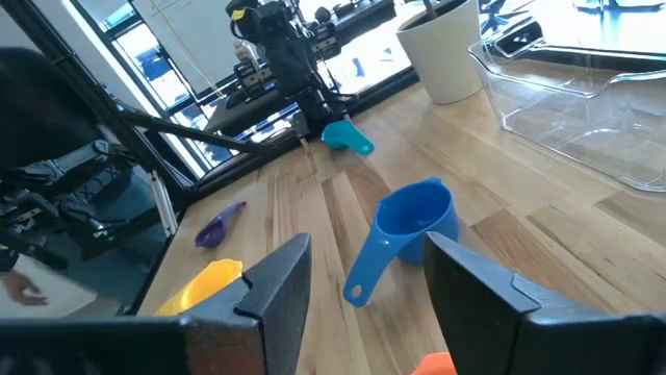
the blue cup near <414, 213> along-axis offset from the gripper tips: 0.224 meters
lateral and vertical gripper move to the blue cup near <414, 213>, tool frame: 0.067 meters to the right, 0.091 meters down
